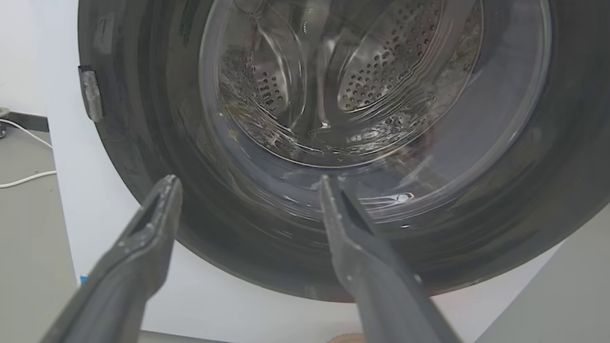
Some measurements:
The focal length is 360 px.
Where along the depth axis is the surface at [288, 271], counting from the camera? It's roughly 0.42 metres from the lens.
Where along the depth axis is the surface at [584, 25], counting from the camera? It's roughly 0.29 metres from the lens.
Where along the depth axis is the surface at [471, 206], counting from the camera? It's roughly 0.39 metres from the lens.
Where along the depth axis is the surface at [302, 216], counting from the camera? It's roughly 0.41 metres from the lens.
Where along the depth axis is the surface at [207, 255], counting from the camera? It's roughly 0.41 metres from the lens.
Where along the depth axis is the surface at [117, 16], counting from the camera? It's roughly 0.27 metres from the lens.
